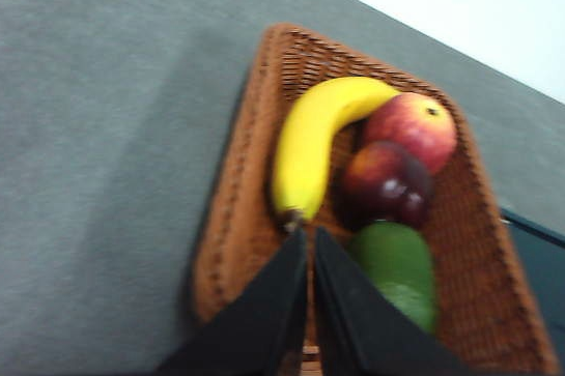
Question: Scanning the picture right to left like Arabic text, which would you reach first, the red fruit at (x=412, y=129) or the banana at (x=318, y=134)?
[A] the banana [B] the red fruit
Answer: [B] the red fruit

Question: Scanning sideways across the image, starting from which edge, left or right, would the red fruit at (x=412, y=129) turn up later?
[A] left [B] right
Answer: [A] left

